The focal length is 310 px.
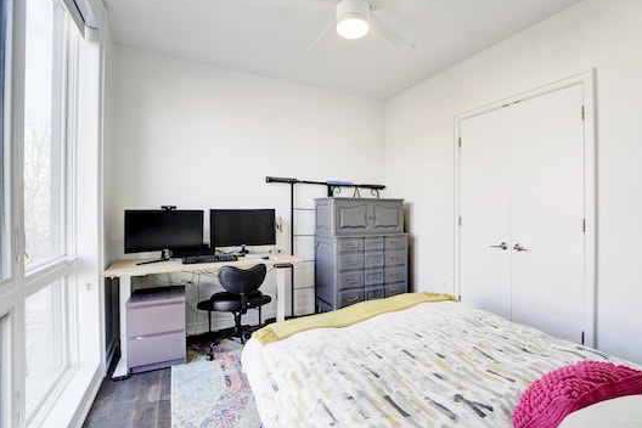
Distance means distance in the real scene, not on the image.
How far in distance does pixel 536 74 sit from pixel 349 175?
7.46 feet

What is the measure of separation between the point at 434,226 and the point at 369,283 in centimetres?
100

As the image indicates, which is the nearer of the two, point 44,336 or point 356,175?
point 44,336

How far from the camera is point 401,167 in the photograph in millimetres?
4059

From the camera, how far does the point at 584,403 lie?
3.02 feet

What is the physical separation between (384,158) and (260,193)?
1.84 meters

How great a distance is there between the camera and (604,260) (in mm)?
2147

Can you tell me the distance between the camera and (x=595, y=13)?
2110mm

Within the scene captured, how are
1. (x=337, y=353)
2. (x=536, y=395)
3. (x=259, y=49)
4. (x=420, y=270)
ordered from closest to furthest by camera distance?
(x=536, y=395), (x=337, y=353), (x=259, y=49), (x=420, y=270)

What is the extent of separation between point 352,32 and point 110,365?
10.2 ft

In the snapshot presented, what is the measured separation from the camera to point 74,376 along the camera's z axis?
226 cm

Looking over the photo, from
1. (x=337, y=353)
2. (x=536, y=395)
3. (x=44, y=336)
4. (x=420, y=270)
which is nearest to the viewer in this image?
(x=536, y=395)

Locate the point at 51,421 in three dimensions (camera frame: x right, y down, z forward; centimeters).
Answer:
(-144, 111, 181)

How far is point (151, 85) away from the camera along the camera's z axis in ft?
10.4

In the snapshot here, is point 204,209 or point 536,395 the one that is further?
point 204,209

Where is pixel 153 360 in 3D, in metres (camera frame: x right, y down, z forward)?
(-1.29, 1.14, 2.58)

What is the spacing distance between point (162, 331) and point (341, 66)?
3009 mm

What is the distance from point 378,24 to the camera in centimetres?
200

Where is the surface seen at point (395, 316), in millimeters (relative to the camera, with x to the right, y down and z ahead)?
(467, 626, 1937)

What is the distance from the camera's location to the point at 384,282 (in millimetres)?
3614

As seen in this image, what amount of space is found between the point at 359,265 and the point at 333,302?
18.7 inches

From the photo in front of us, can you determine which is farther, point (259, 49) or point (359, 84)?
point (359, 84)

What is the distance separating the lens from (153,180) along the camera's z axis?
3.19m
